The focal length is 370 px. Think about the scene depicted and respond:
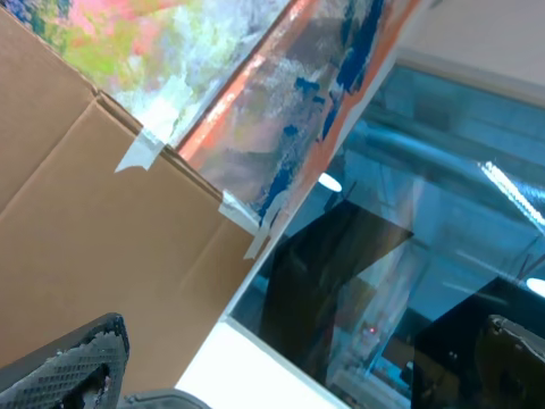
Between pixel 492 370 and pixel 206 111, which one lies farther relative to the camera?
pixel 206 111

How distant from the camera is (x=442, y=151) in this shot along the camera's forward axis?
96.9 centimetres

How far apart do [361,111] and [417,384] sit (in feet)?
2.416

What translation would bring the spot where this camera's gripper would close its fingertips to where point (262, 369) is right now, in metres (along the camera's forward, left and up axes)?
(0.784, 0.028, -0.360)

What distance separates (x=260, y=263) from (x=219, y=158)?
39.0cm

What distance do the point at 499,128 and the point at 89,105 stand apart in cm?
96.8

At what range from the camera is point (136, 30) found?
472 mm

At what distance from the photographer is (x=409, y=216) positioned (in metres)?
0.930

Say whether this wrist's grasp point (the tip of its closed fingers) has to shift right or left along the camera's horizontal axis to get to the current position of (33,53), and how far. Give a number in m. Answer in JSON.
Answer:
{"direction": "left", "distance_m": 0.251}

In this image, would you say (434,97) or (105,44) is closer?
(105,44)

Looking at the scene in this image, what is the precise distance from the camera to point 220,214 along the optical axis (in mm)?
764

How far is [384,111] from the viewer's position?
107.0cm

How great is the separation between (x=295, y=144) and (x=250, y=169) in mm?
155

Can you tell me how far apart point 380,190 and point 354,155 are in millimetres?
135

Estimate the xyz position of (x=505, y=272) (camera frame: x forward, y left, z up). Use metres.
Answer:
(0.807, -0.538, -0.156)

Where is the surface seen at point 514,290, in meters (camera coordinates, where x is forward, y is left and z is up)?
(0.786, -0.546, -0.193)

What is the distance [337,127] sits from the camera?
1005 mm

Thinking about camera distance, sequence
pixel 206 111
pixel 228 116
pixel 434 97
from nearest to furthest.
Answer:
pixel 206 111 → pixel 228 116 → pixel 434 97

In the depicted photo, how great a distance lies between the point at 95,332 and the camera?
89 mm

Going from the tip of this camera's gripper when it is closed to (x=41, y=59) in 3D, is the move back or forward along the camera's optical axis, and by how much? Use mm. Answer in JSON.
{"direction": "forward", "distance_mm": 307}

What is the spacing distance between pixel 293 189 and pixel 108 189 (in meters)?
0.519

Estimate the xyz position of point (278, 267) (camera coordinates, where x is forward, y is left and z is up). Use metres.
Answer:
(0.998, -0.019, -0.170)

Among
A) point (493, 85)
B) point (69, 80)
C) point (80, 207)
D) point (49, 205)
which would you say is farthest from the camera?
point (493, 85)

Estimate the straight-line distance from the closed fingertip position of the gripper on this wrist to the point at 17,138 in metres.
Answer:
0.440

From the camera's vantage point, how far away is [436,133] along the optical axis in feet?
3.263

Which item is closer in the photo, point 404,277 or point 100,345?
point 100,345

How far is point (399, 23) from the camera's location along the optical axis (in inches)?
40.03
